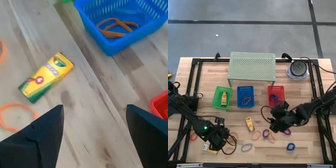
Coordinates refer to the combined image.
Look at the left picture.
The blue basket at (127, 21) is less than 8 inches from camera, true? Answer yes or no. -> no
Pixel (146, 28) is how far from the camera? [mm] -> 246 millimeters
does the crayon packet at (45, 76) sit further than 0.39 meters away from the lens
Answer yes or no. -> no
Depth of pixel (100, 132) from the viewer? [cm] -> 23.3 centimeters
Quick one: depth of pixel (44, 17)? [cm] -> 33.0 centimeters
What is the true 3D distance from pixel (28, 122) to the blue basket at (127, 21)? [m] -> 0.265 meters
